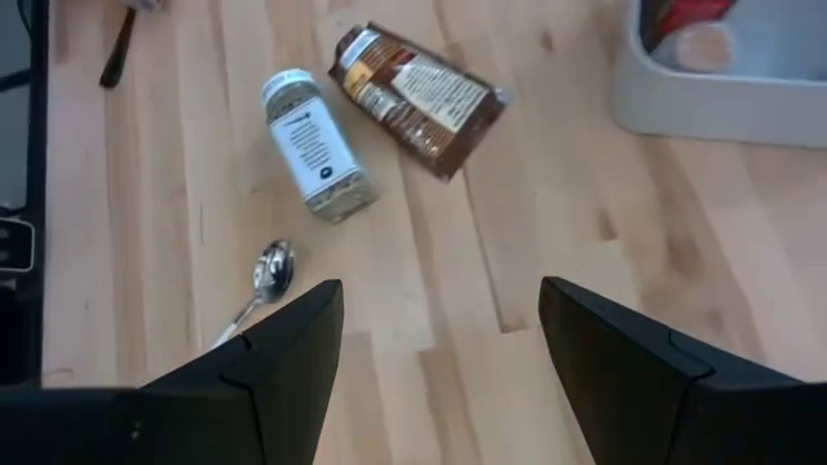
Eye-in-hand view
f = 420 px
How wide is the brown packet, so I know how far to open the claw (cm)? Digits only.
6.9
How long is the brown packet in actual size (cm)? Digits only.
12.1
